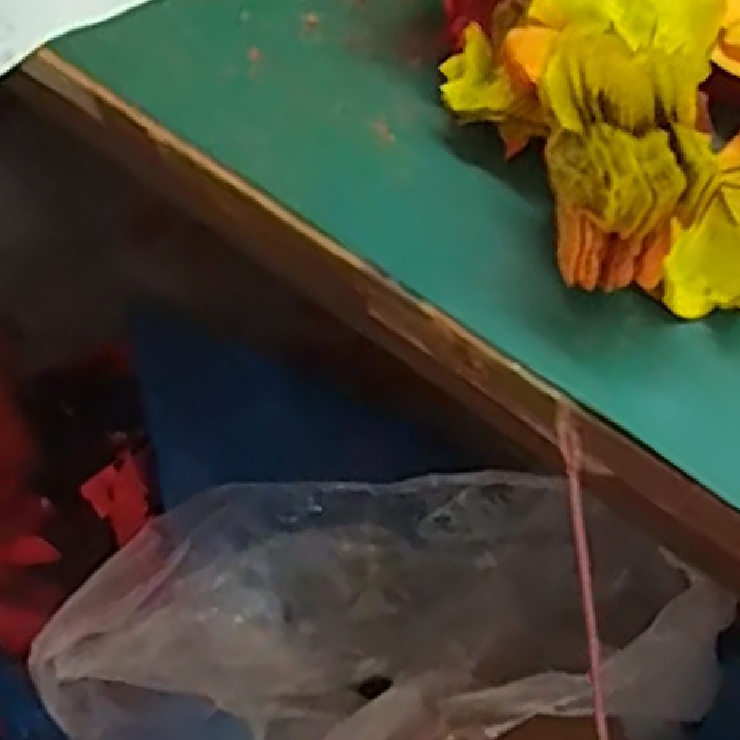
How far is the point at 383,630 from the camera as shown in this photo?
72.1 centimetres

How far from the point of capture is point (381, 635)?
0.721 meters

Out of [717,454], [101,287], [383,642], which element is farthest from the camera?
[101,287]

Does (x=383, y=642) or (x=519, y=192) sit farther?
(x=383, y=642)

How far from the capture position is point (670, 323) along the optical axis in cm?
44.3

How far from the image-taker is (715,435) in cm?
42.2

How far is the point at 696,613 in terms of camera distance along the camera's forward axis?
620mm

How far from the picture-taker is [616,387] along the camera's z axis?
433 millimetres

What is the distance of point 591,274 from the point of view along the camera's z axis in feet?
1.411

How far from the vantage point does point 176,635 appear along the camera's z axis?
28.76 inches

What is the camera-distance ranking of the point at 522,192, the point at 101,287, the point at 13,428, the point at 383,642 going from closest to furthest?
the point at 522,192, the point at 383,642, the point at 13,428, the point at 101,287

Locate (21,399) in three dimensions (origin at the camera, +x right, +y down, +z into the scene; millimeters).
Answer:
(-352, 30, 1098)

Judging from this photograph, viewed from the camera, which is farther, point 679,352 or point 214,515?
point 214,515

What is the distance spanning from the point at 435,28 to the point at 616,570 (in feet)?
1.242

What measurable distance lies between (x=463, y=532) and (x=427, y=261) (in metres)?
0.311

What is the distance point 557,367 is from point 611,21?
0.157m

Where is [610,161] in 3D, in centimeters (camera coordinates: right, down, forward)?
(8.7, -7.6, 39.7)

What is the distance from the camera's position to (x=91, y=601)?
736mm

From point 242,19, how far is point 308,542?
1.175ft

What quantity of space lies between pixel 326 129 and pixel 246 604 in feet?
1.145

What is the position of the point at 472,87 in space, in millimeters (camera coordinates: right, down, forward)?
(48, -132, 508)

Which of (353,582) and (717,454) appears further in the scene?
(353,582)

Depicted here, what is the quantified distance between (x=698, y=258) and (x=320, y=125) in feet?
0.612
